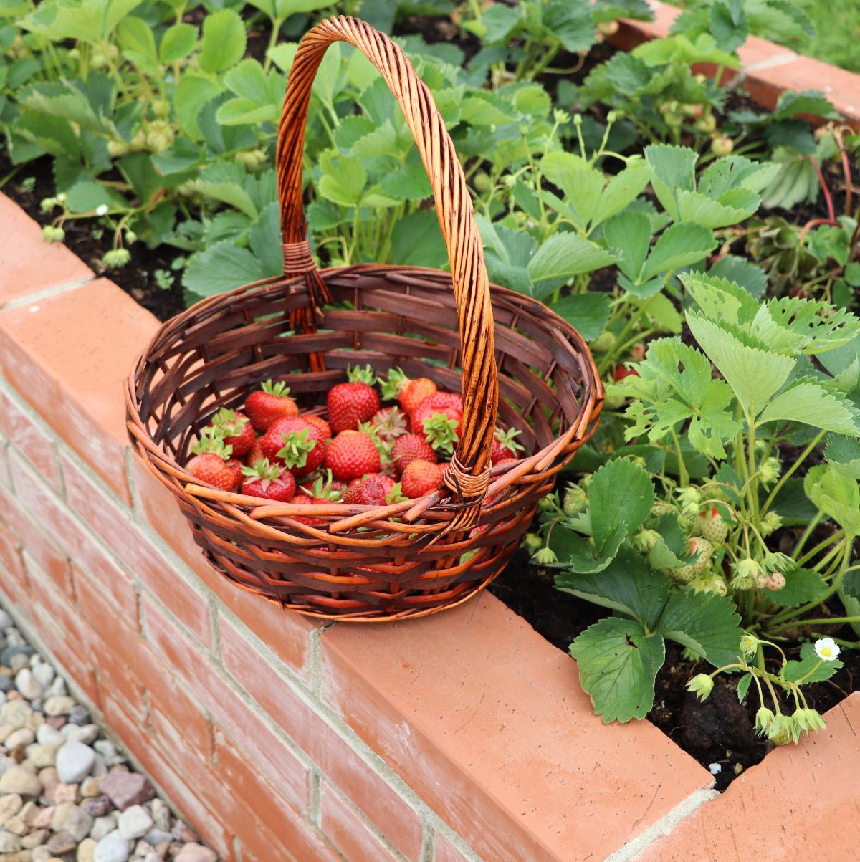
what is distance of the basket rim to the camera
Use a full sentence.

By my estimate, the basket rim is 30.8 in from the camera.

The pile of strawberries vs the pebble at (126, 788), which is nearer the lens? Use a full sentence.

Weighing the pile of strawberries against the pebble at (126, 788) for camera distance, the nearer is the pile of strawberries.

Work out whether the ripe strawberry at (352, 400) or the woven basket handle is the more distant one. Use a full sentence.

Between the ripe strawberry at (352, 400) and the woven basket handle, the greater distance from the camera belongs to the ripe strawberry.

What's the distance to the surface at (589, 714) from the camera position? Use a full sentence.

The camera sees the surface at (589, 714) at a depth of 33.4 in.

